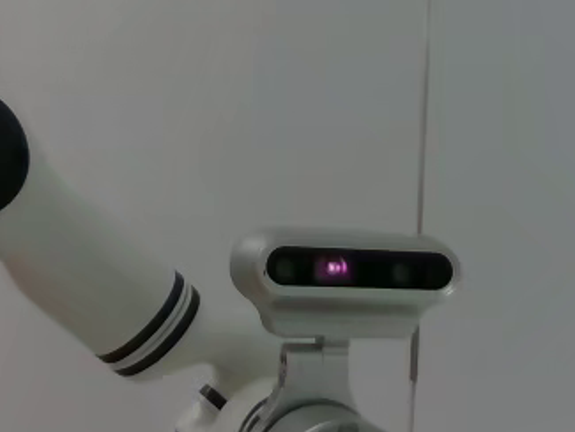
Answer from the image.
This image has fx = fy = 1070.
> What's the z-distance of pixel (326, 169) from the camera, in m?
Roughly 0.79 metres.
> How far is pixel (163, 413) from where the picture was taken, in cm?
Roughly 79 centimetres.
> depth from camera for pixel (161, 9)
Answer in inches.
Roughly 31 inches.
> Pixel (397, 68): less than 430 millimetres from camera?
No.
